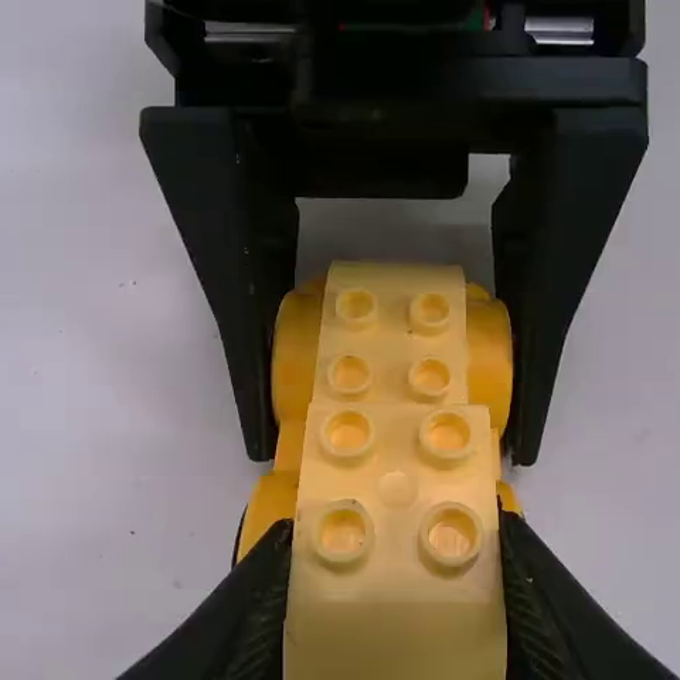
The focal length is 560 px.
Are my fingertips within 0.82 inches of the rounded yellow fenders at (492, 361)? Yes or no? No
